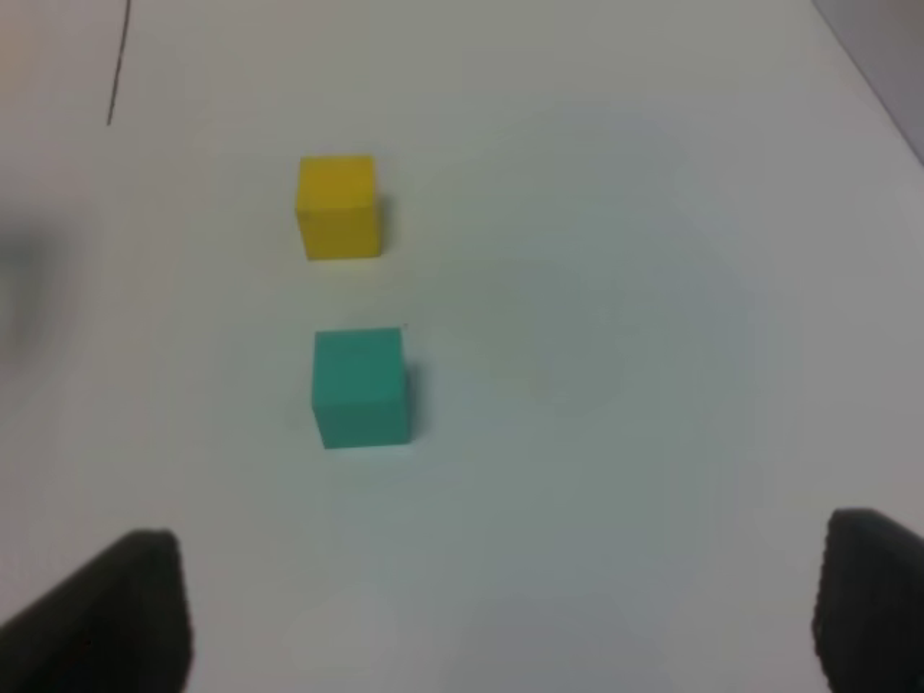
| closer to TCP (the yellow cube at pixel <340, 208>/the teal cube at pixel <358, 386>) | the teal cube |
